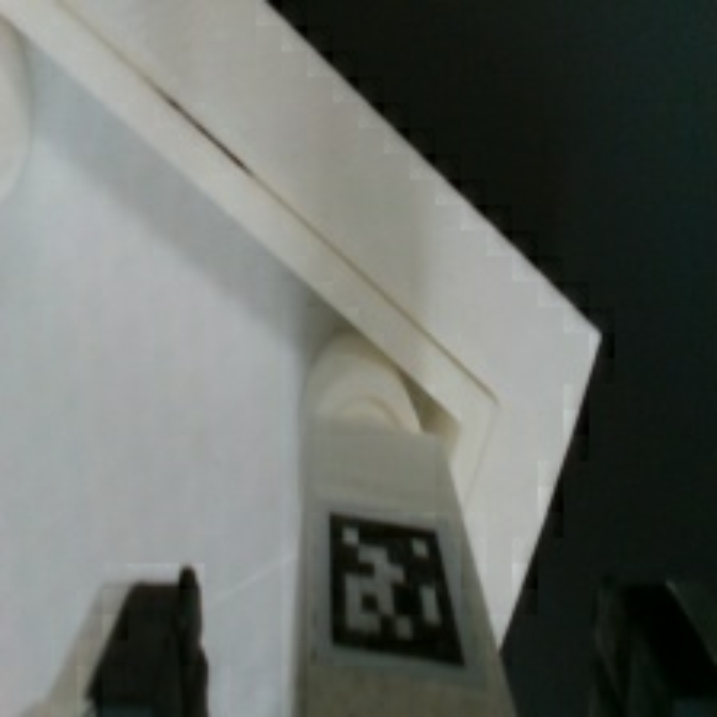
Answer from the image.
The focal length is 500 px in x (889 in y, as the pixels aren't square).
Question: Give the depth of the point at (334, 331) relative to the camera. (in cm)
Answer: 14.6

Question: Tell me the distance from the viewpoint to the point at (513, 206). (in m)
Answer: 0.151

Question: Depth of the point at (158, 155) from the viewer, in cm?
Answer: 13.5

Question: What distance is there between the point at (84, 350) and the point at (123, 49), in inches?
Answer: 2.1

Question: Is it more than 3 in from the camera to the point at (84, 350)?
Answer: yes

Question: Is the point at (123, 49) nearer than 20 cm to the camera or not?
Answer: yes

